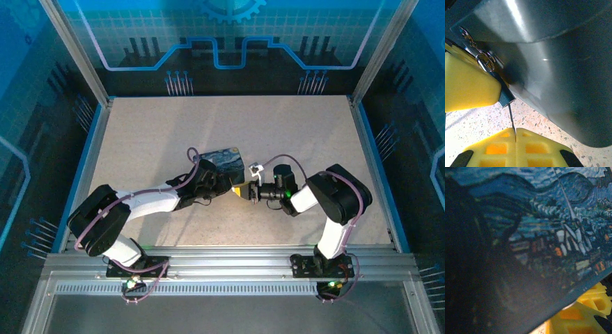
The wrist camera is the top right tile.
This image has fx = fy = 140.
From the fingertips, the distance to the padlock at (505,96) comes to 0.027 m.
